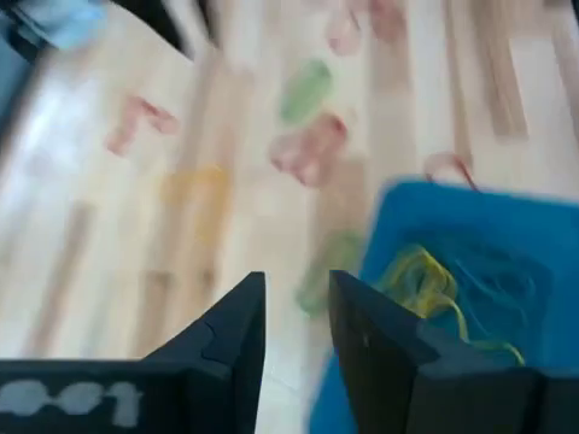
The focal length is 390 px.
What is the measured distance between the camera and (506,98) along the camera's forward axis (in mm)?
356

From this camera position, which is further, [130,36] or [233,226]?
[130,36]

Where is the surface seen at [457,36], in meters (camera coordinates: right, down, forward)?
(0.168, -0.181, 0.402)

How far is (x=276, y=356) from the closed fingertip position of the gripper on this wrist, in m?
0.222

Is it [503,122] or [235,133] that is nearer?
[503,122]

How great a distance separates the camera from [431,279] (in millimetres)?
289

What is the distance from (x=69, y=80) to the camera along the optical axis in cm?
58.6

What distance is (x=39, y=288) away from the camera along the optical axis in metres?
0.416

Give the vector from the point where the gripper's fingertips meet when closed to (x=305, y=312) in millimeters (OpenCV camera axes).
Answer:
(10, 58, 211)

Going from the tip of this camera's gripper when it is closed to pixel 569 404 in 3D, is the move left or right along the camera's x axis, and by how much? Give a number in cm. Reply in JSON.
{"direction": "right", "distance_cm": 2.4}

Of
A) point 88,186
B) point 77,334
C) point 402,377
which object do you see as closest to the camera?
point 402,377

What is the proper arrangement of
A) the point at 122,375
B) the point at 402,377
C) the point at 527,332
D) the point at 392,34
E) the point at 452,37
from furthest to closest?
the point at 392,34
the point at 452,37
the point at 527,332
the point at 402,377
the point at 122,375

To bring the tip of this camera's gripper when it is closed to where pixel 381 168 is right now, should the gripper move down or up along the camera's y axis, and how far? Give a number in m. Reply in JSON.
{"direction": "up", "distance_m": 0.064}

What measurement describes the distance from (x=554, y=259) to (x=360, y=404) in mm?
242

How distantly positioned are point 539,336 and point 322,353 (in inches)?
5.75

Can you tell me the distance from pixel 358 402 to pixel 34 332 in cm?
42.6

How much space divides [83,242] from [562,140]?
1.546ft

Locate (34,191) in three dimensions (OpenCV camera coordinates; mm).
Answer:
(-337, -34, 493)

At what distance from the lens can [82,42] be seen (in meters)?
0.624

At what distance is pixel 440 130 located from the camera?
36.0 centimetres

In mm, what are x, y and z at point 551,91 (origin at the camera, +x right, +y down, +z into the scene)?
(223, -107, 346)

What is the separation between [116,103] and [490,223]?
0.478m

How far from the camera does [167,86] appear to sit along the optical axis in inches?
19.91

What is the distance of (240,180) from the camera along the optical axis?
15.80 inches

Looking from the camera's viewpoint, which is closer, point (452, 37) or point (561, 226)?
point (561, 226)

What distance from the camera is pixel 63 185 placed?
1.576 feet

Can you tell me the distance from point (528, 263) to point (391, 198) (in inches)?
4.11
